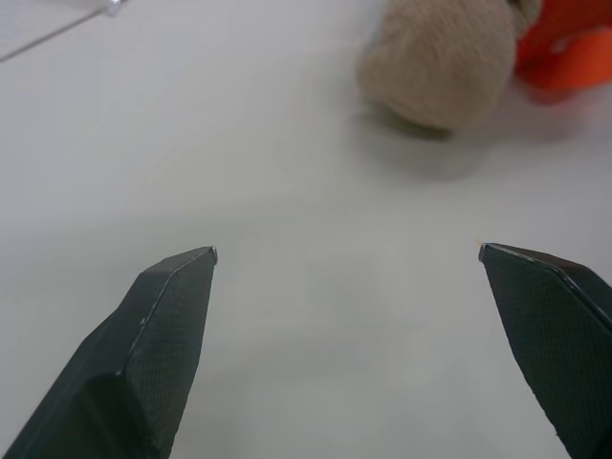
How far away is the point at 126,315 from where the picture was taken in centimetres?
6.4

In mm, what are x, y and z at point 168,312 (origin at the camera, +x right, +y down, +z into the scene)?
(-25, 15, 69)

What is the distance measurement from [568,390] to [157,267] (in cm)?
8.3

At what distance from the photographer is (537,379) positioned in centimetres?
7.8

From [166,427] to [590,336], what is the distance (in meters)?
0.075

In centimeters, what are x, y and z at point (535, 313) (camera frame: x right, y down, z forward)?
(4.8, 1.7, 7.8)

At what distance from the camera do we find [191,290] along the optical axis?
0.270 ft

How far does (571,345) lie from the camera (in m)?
0.068

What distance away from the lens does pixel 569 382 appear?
0.068 meters

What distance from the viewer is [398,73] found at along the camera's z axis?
6.31 inches

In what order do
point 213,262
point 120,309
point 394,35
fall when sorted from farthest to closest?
point 394,35
point 213,262
point 120,309

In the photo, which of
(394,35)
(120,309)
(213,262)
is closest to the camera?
(120,309)

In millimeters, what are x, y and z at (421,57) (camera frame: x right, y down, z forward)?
(47, -71, 152)

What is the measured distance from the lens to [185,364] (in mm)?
77

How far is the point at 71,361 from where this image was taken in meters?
0.059

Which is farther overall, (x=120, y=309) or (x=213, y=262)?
(x=213, y=262)

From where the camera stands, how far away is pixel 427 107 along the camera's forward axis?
16.8cm

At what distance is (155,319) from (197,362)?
2.5 centimetres

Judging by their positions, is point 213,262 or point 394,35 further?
point 394,35

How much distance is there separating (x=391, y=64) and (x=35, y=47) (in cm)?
25.5

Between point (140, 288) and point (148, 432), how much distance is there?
0.97 inches

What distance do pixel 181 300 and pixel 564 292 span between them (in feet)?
0.242
